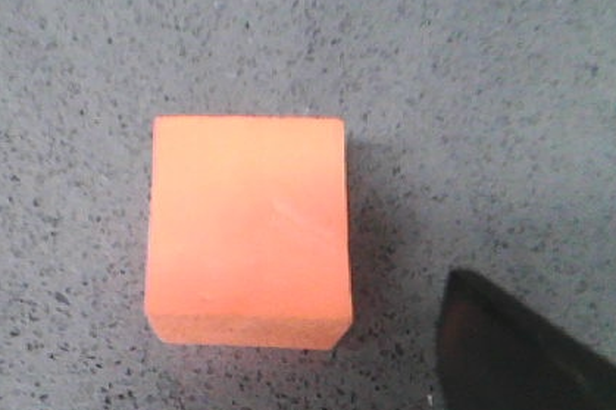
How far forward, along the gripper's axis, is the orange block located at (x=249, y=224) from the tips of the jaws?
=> Roughly 9.1 cm.
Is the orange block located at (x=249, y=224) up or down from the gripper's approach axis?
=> Down.
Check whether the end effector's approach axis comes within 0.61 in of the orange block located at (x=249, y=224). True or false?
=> False.
